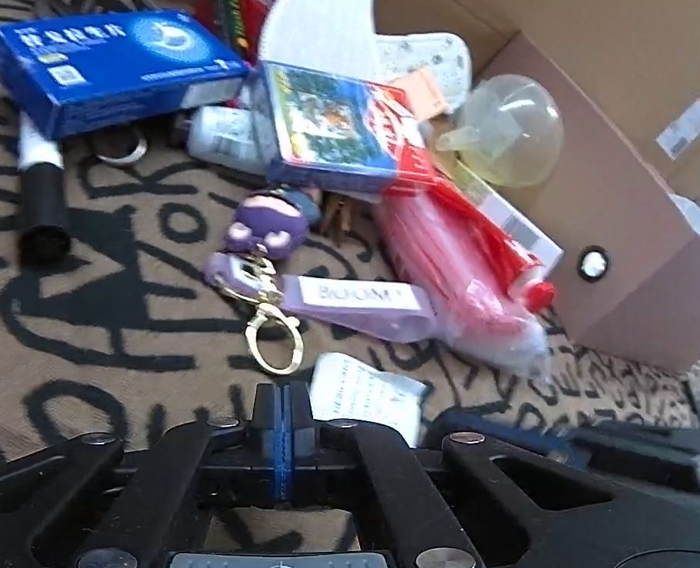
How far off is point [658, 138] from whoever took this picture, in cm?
I'd estimate 67.5 centimetres.

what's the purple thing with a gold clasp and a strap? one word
Keychain

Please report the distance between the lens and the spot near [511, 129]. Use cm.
Maybe 40.0 centimetres.

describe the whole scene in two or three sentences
A black gripper is at the bottom of the frame, over a brown cloth covered in black lettering. Ahead of it is a jumble of small items, including a blue carton, a colorful red and blue box, a purple keychain, a pink item in clear plastic and a translucent rounded object. An open cardboard box takes up the upper right.

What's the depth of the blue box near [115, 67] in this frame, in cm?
About 20.2 centimetres from the camera.

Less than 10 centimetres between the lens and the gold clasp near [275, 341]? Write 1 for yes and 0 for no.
0

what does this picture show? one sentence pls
A gripper's view of assorted small household items piled on a brown, black-lettered cloth beside an open cardboard box.

